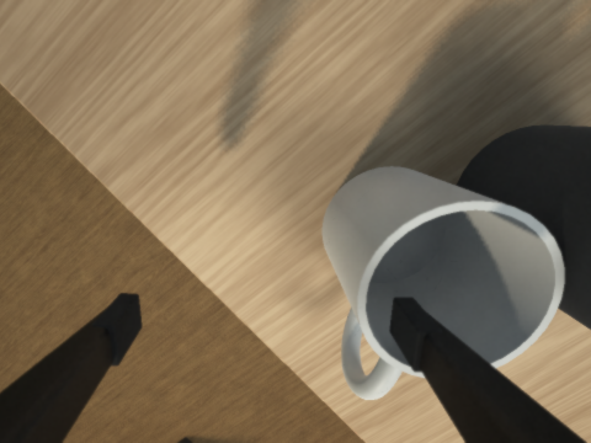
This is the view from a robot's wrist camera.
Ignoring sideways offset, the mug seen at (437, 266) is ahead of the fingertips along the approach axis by 5.6 centimetres.
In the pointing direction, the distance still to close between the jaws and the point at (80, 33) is 6.3 centimetres.
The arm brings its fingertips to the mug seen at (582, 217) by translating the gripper 10.5 centimetres to the right, 4.2 centimetres up and 0.7 centimetres back.
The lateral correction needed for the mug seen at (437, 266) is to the right.
